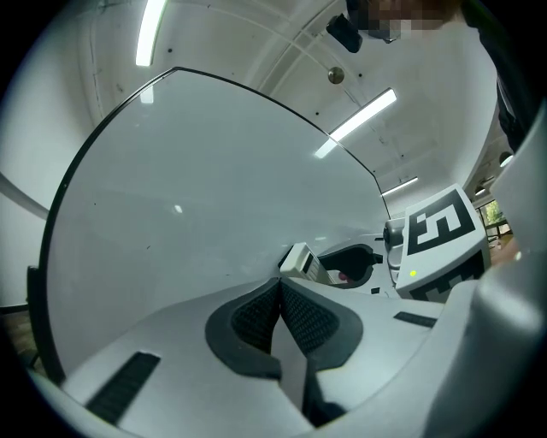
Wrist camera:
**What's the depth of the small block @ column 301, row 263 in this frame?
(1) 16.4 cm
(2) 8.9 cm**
1

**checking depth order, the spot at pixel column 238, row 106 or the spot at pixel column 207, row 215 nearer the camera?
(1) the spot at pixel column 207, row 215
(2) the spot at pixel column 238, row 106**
1

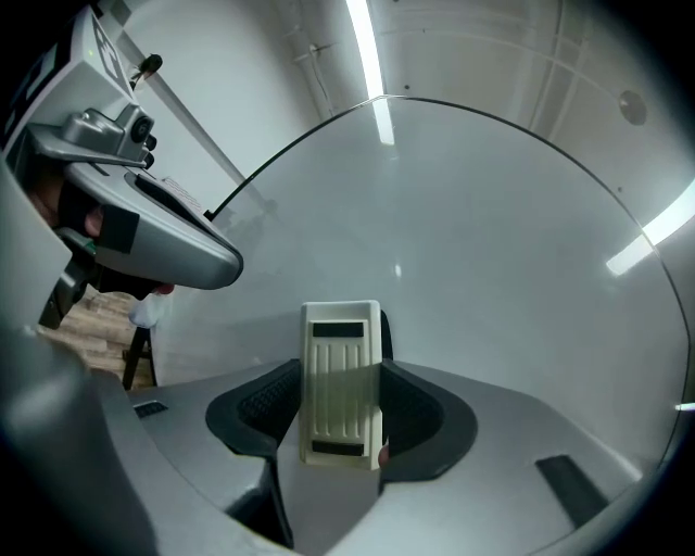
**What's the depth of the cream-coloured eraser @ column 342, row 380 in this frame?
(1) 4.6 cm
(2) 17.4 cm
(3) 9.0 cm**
3

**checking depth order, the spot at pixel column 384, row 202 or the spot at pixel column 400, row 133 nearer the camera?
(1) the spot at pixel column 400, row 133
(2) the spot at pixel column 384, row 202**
2

